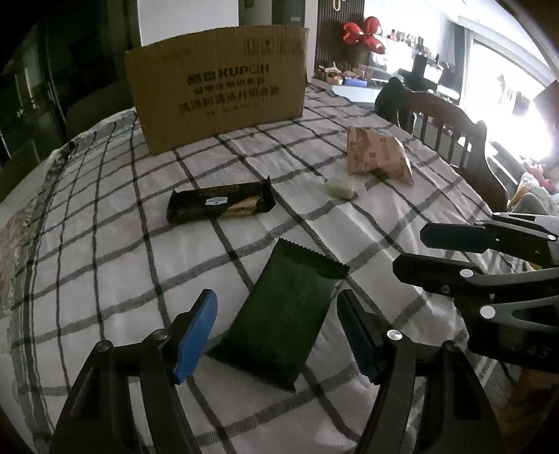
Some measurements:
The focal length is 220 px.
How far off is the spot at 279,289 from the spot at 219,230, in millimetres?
69 mm
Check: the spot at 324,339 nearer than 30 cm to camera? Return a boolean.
true
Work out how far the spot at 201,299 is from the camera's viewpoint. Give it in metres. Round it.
0.10 m
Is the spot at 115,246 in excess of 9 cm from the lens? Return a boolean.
true
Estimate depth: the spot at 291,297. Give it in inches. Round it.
5 in
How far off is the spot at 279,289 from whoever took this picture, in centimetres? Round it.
13 cm
